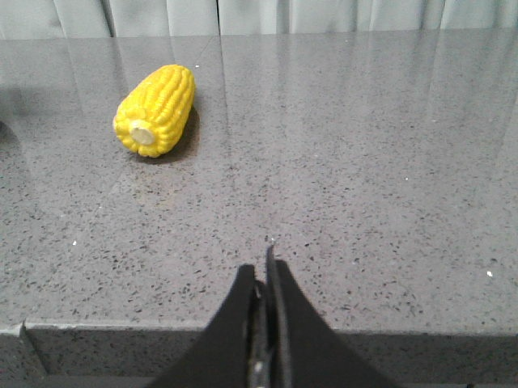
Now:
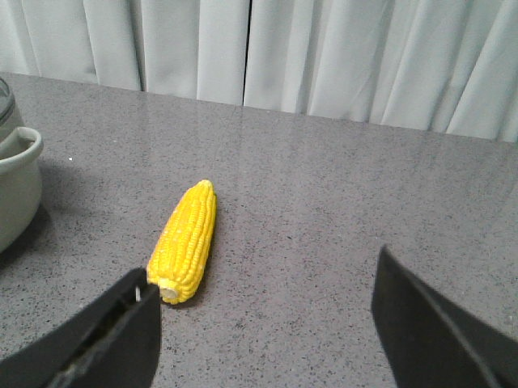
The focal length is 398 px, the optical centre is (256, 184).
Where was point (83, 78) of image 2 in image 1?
[49, 35]
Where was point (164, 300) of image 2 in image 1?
[140, 152]
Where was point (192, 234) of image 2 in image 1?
[165, 85]
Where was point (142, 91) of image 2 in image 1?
[112, 37]
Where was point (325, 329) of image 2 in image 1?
[336, 160]
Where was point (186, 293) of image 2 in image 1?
[164, 137]
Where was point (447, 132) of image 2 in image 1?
[441, 27]
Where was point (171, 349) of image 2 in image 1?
[153, 192]
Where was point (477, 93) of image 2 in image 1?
out of view
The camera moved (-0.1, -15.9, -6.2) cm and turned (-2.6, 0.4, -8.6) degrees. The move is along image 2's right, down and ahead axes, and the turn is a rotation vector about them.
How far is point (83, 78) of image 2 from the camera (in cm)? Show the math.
Same point in image 1: (49, 35)
Lens distortion: small
Corrected for the turn = (49, 35) rotated by (2.6, -0.4, 8.6) degrees = (68, -17)
Disparity in y = -17 - 78 = -95 px
Pixels from centre = -17 - 184 = -201 px
Depth = (focal length * move down - pixels from centre * move ahead) / disparity = (398 * (-15.9) - (-201) * (-6.2)) / (-95) = (-6328.2 - 1246.2) / (-95) = -7574.4 / (-95) = 79.7 cm
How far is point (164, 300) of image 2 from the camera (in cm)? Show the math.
Same point in image 1: (140, 152)
Lens distortion: small
Corrected for the turn = (140, 152) rotated by (2.6, -0.4, 8.6) degrees = (144, 116)
Disparity in y = 116 - 300 = -184 px
Pixels from centre = 116 - 184 = -68 px
Depth = (focal length * move down - pixels from centre * move ahead) / disparity = (398 * (-15.9) - (-68) * (-6.2)) / (-184) = (-6328.2 - 421.6) / (-184) = -6749.8 / (-184) = 36.7 cm
